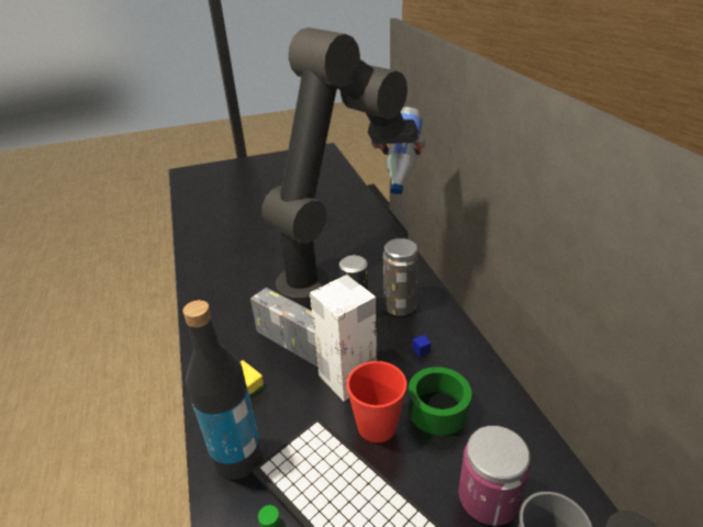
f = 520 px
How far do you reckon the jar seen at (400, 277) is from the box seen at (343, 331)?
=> 236 mm
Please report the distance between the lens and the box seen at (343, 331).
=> 790 mm
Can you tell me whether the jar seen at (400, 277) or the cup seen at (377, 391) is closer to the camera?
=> the cup
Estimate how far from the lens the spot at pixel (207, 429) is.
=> 705 mm
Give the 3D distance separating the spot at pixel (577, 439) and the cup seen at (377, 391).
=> 580 mm
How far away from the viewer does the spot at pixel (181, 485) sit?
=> 1781 mm
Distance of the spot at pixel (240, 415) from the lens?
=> 703 mm
